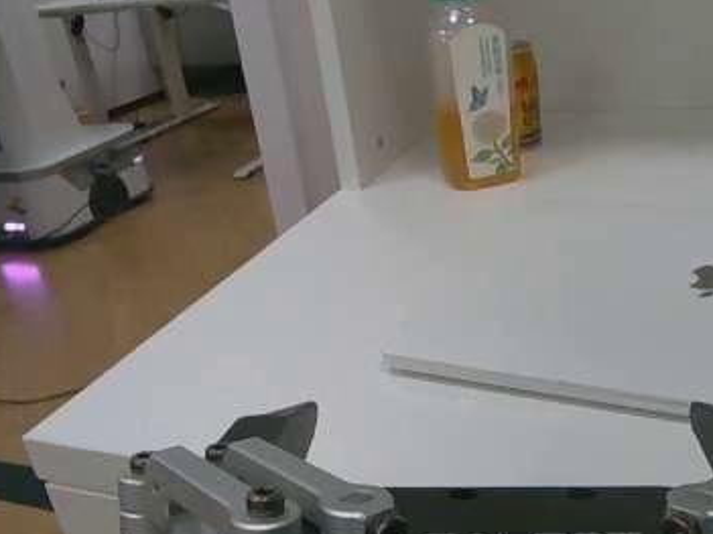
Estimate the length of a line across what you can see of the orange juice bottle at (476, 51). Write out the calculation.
Actual size ≈ 5.8 cm
Edge pixels: (431, 56), (508, 48)
Size in pixels = √((508 − 431)² + (56 − 48)²) = 77 px
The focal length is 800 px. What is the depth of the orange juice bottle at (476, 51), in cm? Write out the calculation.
Depth = focal length × actual size / size in pixels = 800 × 5.8 / 77 = 60.3 cm
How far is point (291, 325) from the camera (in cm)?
46.1
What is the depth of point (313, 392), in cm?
39.2
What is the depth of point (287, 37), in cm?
91.2
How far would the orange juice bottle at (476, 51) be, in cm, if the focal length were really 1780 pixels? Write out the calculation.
Depth = focal length × actual size / size in pixels = 1780 × 5.8 / 77 = 134.1 cm
